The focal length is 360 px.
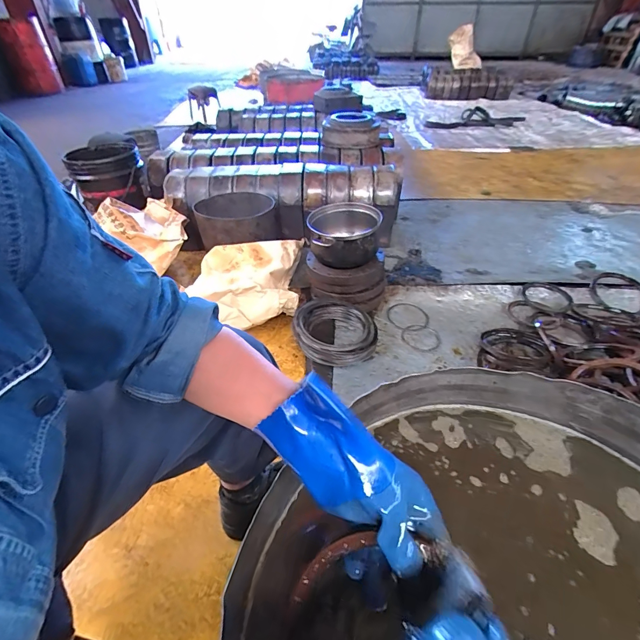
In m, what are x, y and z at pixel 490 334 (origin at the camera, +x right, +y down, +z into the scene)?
(0.492, 0.041, 1.045)

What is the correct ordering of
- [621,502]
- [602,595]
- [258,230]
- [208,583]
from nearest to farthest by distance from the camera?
1. [602,595]
2. [621,502]
3. [208,583]
4. [258,230]

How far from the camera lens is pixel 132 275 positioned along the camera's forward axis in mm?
292

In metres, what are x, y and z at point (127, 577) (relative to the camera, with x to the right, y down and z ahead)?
(-0.342, 0.457, 0.641)

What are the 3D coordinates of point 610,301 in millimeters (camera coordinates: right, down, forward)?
(1011, -63, 1261)

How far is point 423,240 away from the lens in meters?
1.564

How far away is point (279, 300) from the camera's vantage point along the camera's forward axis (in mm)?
1049

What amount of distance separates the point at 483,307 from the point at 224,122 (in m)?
2.263

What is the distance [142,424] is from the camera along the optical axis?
38.7 cm

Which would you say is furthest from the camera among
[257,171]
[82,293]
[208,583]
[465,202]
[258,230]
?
[465,202]

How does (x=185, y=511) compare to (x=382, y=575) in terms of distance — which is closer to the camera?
(x=382, y=575)

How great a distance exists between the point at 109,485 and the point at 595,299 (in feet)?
4.869

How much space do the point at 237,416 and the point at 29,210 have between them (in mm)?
234

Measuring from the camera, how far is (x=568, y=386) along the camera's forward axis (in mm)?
486

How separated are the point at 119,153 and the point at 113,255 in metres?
1.623

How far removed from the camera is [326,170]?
4.737 feet

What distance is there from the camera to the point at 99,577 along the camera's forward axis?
641mm

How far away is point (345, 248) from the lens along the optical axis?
100.8cm

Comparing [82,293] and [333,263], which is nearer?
[82,293]

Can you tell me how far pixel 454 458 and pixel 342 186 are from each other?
1.139 meters

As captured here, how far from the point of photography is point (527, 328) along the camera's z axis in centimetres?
105.7

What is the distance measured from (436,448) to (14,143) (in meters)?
0.528
